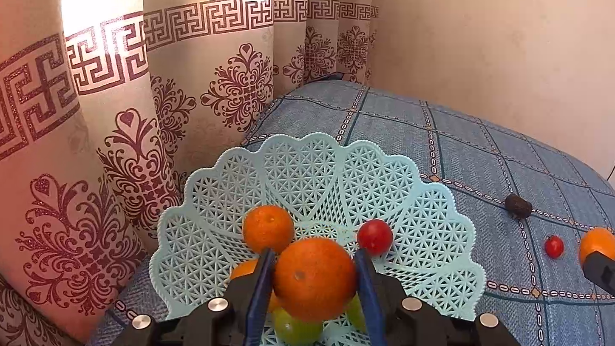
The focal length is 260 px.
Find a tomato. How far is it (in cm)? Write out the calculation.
Pixel: (373, 237)
Opposite edges: (361, 226), (390, 248)
Span in the image = √((390 - 361)² + (248 - 226)²) = 36 px
Actual span ≈ 2.8 cm
Depth = focal length · actual span / span in the image = 260 · 2.8 / 36 = 20.2 cm
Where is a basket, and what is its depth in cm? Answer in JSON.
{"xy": [422, 210], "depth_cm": 20.1}
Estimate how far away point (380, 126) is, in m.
0.356
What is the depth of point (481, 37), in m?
0.751
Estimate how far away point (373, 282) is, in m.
0.091
